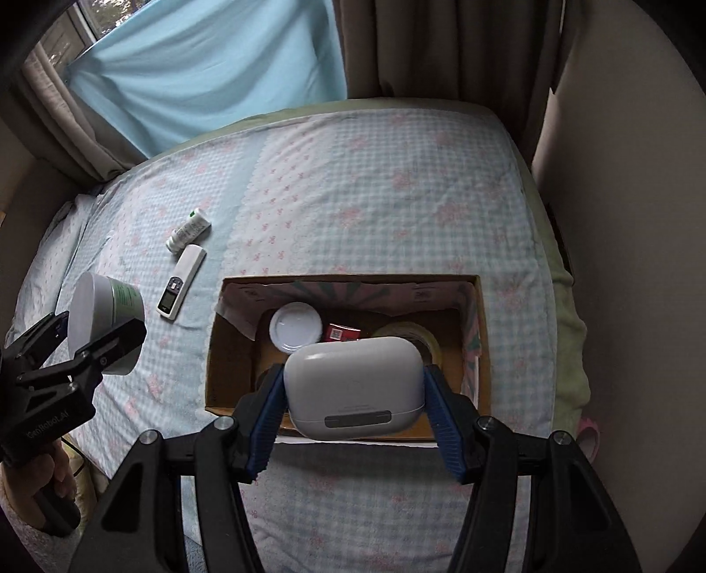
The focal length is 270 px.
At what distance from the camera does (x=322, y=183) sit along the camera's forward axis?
0.481 metres

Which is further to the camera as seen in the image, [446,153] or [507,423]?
[446,153]

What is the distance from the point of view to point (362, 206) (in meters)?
0.444

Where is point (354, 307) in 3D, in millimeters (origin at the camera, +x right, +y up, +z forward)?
(2, -8, 363)

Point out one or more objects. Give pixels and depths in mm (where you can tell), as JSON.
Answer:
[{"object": "wall", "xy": [627, 221]}, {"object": "white earbud case", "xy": [355, 388], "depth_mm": 96}, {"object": "open cardboard box", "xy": [483, 348], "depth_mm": 244}, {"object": "red pack", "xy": [341, 333], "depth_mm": 338}, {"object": "jar", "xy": [105, 322]}, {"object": "white lid", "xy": [294, 328], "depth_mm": 334}]

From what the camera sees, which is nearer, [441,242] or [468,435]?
[468,435]

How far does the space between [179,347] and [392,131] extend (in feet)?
2.040

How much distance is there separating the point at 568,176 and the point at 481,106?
0.987ft

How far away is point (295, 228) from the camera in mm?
454

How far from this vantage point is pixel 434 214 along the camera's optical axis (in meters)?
0.417

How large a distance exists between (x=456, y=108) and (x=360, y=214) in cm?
42.9

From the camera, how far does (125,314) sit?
12.5 cm

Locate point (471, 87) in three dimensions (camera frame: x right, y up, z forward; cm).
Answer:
(32.8, 59.8, 52.5)

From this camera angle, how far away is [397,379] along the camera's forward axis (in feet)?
0.320

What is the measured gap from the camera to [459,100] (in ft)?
1.860

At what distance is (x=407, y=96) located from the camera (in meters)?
0.587

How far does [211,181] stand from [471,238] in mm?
595

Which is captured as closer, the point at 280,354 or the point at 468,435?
the point at 468,435
